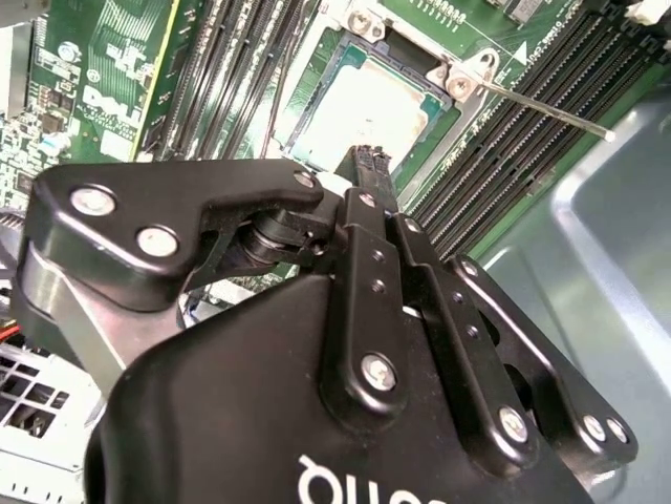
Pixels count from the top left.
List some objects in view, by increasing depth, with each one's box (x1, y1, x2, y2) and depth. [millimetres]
1. black RAM slot: [413, 13, 598, 223]; 162 mm
2. black RAM slot: [157, 0, 234, 161]; 168 mm
3. black RAM slot: [178, 0, 262, 159]; 170 mm
4. black RAM slot: [421, 36, 614, 235]; 171 mm
5. green Dell circuit board: [0, 0, 198, 209]; 173 mm
6. green computer motherboard: [0, 0, 669, 258]; 176 mm
7. black RAM slot: [429, 38, 613, 242]; 176 mm
8. black RAM slot: [436, 49, 635, 254]; 184 mm
9. black RAM slot: [221, 6, 301, 159]; 186 mm
10. black RAM slot: [197, 2, 290, 160]; 189 mm
11. black RAM slot: [437, 57, 651, 259]; 206 mm

